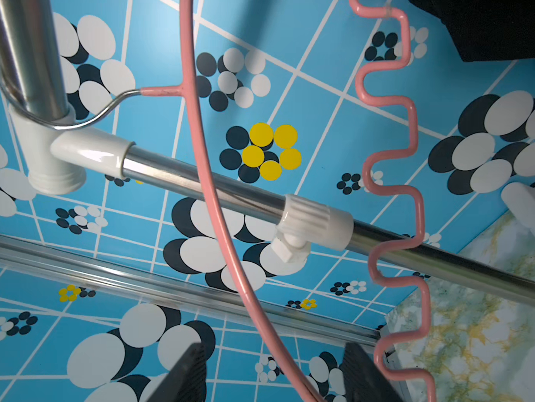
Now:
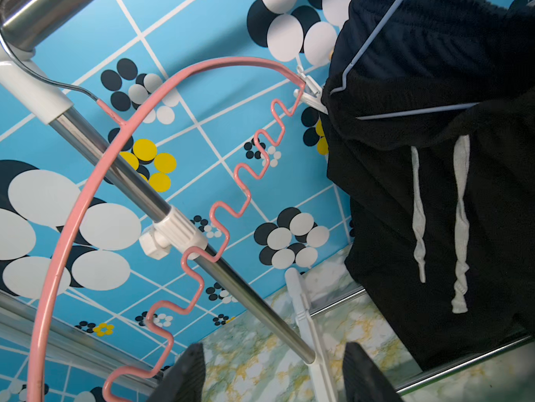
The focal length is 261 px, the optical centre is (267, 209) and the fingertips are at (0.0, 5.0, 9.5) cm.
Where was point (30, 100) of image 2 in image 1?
[91, 161]
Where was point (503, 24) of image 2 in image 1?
out of view
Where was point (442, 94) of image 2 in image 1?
out of view
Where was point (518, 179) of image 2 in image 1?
out of view
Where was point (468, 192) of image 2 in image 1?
out of view
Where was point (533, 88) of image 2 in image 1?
out of view
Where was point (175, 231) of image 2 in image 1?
[302, 226]
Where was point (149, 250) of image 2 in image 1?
[286, 256]
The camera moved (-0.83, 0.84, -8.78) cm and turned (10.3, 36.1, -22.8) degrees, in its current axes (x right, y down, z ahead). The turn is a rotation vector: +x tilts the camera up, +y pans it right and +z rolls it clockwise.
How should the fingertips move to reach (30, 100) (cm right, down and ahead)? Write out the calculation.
Same point in image 1: (91, 161)
Lens distortion: small
With the camera's turn undone = (91, 161) rotated by (-10.3, -36.1, 22.8) degrees = (-294, -7)
Shift in x = -294 - 30 = -324 px
Pixels from centre = -294 - 267 = -561 px
Depth = (focal length × move right - pixels from centre × move ahead) / shift = (261 × (-0.83) - (-561) × (-8.78)) / (-324) = (-216.63 - 4925.58) / (-324) = -5142.21 / (-324) = 15.9 cm
Right of the camera ≈ -14.6 cm
Down from the camera ≈ -6.2 cm
Offset = (right, down, depth) - fingertips = (-14.6, -6.2, 15.9) - (0.0, 5.0, 9.5) = (-14.6, -11.2, 6.4) cm
Between the fingers? no
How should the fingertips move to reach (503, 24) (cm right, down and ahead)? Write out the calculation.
Same point in image 1: out of view, so can't triangulate
Depth by eye ≈ 19.2 cm
Right of the camera ≈ 17.4 cm
Down from the camera ≈ -12.8 cm
Offset = (right, down, depth) - fingertips = (17.4, -12.8, 19.2) - (0.0, 5.0, 9.5) = (17.4, -17.8, 9.7) cm
Between the fingers? no
